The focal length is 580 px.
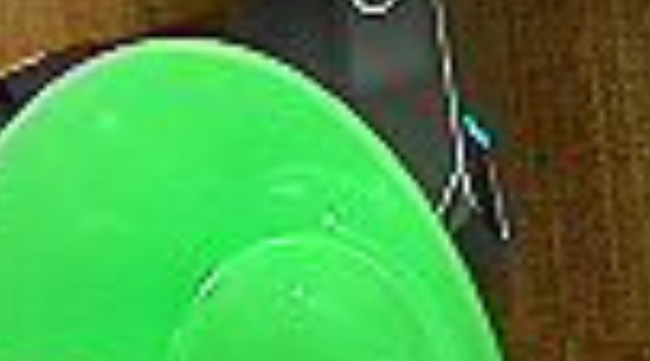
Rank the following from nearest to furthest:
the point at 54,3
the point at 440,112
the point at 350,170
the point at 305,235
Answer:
the point at 350,170 < the point at 305,235 < the point at 440,112 < the point at 54,3

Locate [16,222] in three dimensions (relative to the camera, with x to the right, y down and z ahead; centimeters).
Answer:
(-9.4, 1.3, 19.2)

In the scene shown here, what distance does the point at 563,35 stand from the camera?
759 mm

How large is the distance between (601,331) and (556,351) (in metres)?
0.064

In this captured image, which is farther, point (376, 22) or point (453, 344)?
point (376, 22)

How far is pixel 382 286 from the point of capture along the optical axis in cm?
16.6

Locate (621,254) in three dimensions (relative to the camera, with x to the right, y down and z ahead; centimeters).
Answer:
(38.4, 9.5, 71.1)

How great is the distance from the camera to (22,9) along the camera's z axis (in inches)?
46.25

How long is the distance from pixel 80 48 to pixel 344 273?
690mm

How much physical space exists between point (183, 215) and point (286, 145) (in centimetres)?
4.6

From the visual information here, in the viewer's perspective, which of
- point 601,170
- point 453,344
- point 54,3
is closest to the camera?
point 453,344

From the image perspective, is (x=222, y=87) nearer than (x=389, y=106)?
Yes

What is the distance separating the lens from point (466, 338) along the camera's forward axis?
0.133 meters

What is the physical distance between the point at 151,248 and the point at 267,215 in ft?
0.131

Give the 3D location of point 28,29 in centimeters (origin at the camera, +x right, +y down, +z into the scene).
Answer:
(-53.4, -27.3, 116.5)

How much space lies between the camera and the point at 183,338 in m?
0.198

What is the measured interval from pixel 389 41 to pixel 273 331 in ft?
1.380

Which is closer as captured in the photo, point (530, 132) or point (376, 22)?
point (376, 22)

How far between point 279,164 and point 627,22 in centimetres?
70.9

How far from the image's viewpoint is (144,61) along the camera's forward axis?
0.575 ft

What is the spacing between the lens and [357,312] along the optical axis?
6.66 inches

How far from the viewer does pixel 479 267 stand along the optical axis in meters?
0.601

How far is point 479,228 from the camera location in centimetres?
52.7
